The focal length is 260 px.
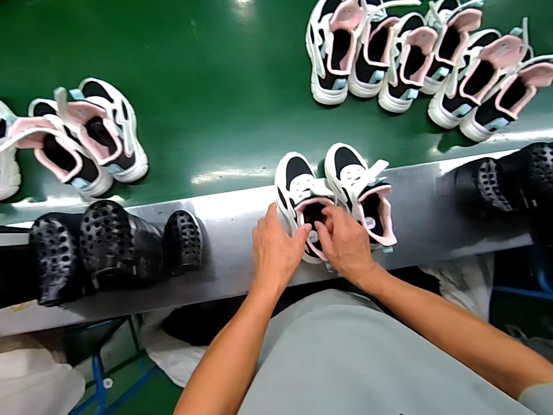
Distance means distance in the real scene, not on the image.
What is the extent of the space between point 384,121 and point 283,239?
461 millimetres

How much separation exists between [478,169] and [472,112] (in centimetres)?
16.7

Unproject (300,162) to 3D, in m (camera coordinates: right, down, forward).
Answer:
(0.052, -0.099, 0.561)

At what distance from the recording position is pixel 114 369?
1.251 metres

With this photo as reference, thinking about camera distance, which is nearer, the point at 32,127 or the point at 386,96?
the point at 32,127

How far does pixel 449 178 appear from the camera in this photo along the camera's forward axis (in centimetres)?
63.2

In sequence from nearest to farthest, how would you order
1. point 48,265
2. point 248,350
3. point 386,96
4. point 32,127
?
point 248,350
point 48,265
point 32,127
point 386,96

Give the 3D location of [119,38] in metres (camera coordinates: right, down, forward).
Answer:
(-0.383, -0.413, 0.628)

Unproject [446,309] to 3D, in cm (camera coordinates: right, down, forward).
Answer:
(23.6, 14.1, 35.8)

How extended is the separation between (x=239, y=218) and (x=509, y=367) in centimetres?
48.5

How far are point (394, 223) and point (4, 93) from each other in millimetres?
968

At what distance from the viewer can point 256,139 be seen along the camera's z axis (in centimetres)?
66.7

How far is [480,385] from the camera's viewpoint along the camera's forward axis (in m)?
0.252

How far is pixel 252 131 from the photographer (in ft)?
2.189

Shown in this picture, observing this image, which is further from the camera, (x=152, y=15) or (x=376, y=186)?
(x=152, y=15)

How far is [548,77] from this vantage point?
0.544 metres

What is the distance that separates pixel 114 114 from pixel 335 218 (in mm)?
521

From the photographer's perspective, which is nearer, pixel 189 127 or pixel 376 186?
pixel 376 186

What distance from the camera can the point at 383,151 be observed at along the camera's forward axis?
0.709m

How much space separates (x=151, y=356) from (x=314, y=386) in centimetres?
103.1

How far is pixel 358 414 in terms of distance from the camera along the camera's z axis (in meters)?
0.221

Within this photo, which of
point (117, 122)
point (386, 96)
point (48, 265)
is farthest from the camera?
point (386, 96)

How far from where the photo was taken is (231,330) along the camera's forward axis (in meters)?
0.358
